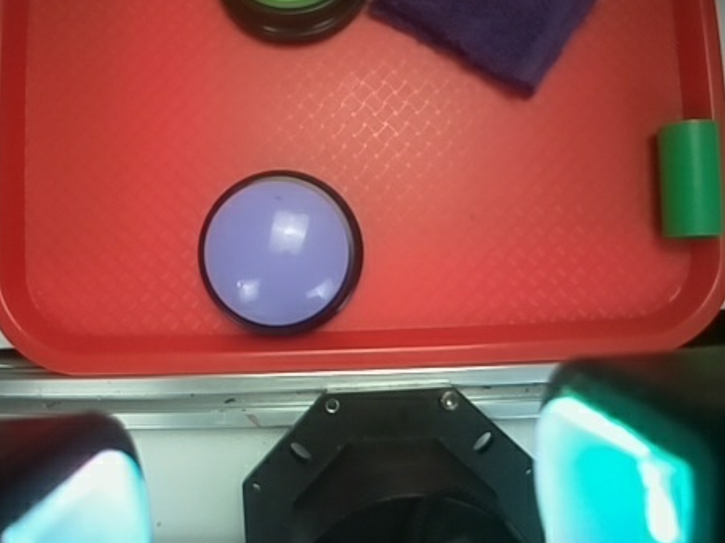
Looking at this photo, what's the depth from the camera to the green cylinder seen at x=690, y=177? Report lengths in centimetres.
27.7
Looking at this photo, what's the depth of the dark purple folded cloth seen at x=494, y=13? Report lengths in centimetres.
27.9
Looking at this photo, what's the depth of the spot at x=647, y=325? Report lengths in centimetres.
29.2
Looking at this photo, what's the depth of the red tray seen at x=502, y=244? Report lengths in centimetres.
29.4
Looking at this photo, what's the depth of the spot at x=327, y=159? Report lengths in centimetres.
29.0
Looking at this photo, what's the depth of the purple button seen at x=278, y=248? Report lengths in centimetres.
25.4
